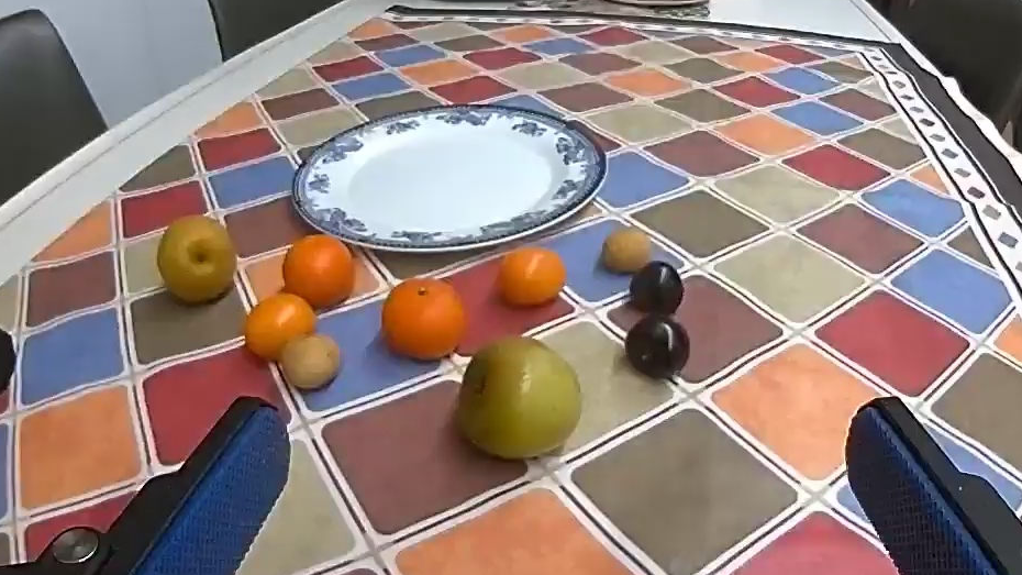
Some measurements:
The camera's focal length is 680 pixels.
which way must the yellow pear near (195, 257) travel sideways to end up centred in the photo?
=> right
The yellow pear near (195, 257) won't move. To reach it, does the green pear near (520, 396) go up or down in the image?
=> up
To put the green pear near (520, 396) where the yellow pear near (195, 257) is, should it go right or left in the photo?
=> left
